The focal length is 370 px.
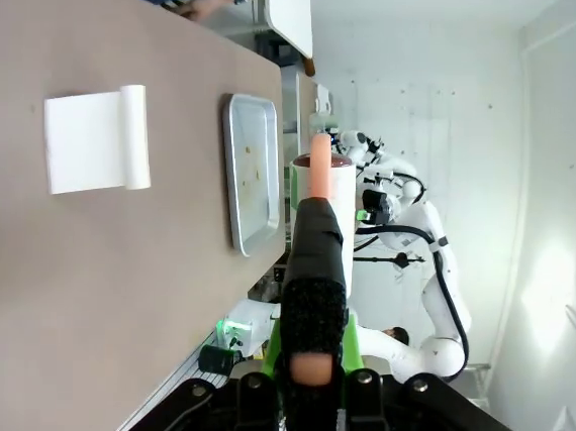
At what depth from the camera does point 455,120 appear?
3.336 meters

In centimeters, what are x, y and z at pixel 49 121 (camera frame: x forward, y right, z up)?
(32.0, -25.1, 10.0)

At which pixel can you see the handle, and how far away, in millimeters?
(313,296), 110 millimeters

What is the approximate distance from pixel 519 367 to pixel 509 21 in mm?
3410

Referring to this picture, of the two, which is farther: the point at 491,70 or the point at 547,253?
the point at 491,70

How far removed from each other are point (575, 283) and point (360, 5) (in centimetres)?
313.0

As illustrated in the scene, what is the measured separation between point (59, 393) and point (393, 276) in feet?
12.509

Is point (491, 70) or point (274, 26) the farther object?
point (491, 70)

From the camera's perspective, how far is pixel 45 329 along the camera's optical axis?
0.324 meters

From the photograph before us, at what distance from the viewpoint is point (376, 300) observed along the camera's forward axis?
12.959ft

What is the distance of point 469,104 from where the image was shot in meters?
3.258

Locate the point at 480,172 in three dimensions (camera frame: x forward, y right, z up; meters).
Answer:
(3.363, 1.958, 0.446)

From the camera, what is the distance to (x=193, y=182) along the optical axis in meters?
0.636

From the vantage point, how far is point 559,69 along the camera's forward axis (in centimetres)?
236.8

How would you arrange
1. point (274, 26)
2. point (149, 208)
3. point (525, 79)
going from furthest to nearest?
point (525, 79), point (274, 26), point (149, 208)

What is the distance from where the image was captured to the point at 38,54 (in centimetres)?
29.6

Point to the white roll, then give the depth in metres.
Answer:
(135, 138), 0.347 metres

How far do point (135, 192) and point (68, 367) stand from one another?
25.5 cm

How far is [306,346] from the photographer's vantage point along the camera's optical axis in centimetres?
10.7
